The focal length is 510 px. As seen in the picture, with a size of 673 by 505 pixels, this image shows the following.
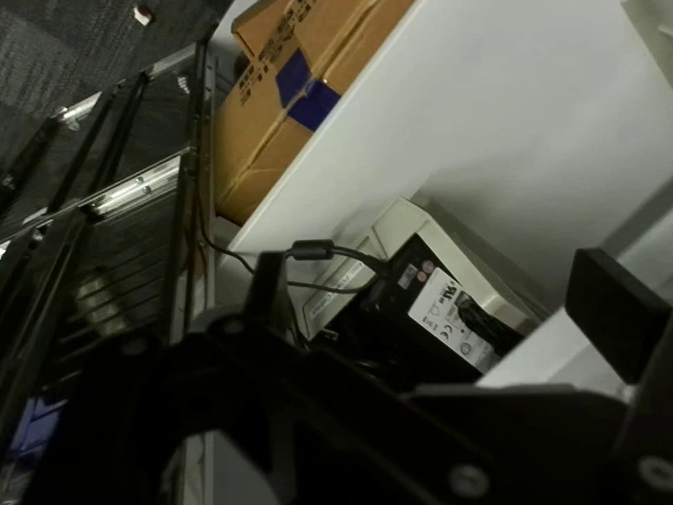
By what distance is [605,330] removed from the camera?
0.139 meters

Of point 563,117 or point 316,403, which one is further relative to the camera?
point 563,117

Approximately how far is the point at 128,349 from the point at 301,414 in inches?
1.55

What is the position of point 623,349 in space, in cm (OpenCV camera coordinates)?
(7.4, 2.5, 13.1)

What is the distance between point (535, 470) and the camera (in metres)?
0.076

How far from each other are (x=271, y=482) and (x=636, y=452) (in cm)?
6.8

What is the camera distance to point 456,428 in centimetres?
8.3

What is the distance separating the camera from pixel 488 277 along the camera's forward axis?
394mm

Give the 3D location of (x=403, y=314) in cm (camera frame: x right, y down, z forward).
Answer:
(5.6, 5.1, 42.4)

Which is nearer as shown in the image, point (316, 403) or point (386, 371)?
point (316, 403)

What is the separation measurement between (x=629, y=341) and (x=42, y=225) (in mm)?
730

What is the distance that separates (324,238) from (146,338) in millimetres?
401

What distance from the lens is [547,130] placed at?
0.472 metres

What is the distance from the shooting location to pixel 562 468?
0.076m

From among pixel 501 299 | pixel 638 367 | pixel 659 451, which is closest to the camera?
pixel 659 451

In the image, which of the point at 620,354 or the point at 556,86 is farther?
the point at 556,86

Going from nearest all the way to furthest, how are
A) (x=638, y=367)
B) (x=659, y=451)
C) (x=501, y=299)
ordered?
(x=659, y=451) → (x=638, y=367) → (x=501, y=299)

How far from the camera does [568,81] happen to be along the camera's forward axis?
44.9 centimetres

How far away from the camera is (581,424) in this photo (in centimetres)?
8.5

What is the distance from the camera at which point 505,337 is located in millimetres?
425

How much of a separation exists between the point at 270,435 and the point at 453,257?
1.066 feet

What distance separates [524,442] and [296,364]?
1.58 inches

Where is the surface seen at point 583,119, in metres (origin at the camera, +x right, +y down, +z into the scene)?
(0.229, -0.123, 0.471)
